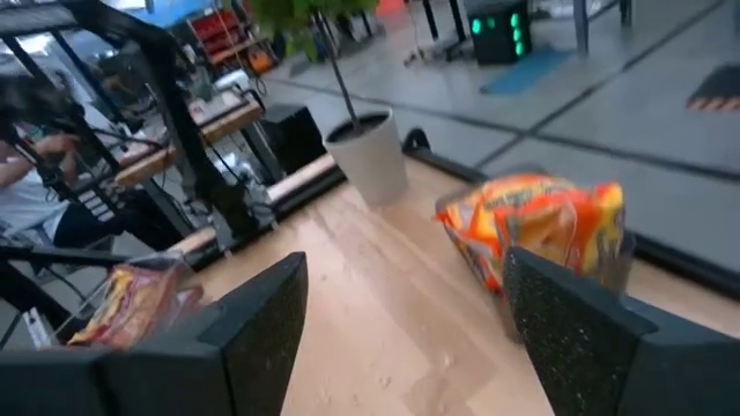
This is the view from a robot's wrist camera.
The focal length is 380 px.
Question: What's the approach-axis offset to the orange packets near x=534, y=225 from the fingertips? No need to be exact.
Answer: 18 centimetres

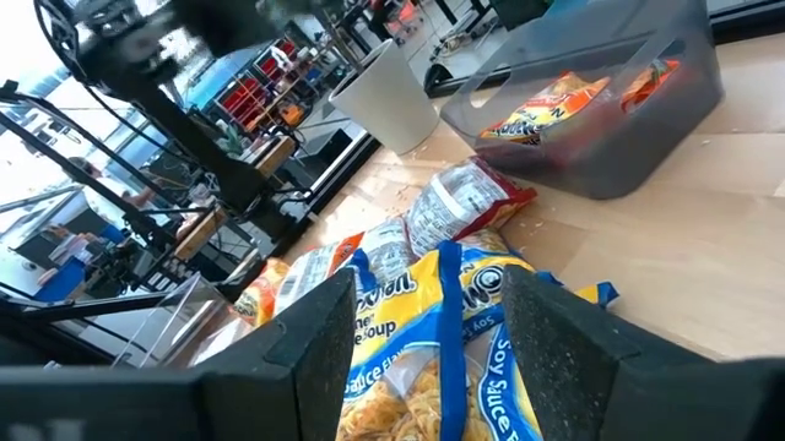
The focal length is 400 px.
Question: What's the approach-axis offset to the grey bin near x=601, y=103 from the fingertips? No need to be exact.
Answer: 17 centimetres

